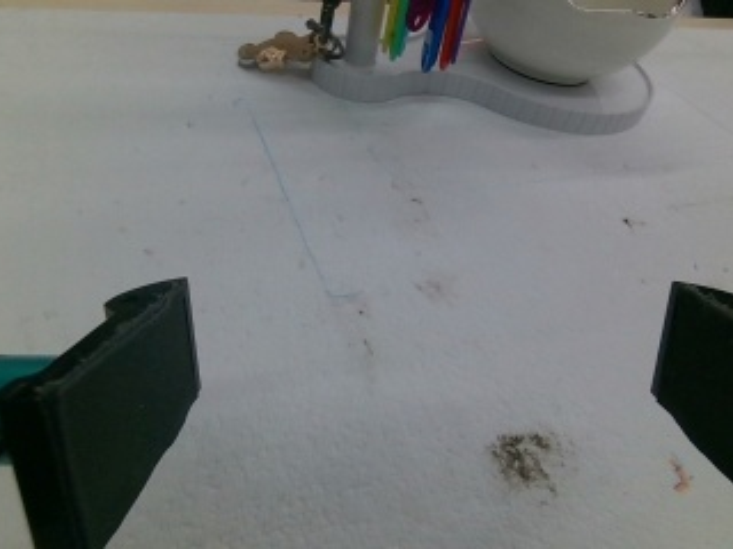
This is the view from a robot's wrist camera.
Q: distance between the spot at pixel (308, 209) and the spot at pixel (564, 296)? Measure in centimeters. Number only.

12.0

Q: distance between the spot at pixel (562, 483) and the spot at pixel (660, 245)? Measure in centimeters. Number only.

15.2

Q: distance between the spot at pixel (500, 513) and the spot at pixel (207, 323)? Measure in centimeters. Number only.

11.5

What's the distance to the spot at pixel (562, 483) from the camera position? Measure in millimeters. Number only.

158

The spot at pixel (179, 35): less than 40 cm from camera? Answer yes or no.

yes

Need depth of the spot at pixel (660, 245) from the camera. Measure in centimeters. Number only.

25.1

